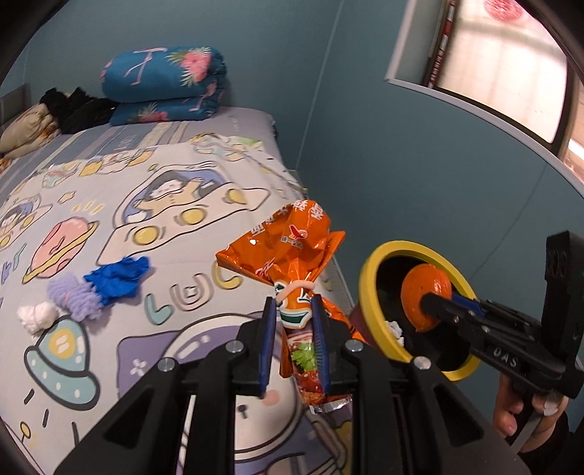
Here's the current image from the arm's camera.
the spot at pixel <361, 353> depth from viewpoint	71 mm.
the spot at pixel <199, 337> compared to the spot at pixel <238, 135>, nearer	The spot at pixel <199, 337>.
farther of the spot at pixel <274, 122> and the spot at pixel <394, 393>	The spot at pixel <274, 122>.
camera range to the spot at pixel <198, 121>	921 mm.
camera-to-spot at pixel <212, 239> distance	332 mm.
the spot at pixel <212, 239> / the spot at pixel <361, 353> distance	303 mm.
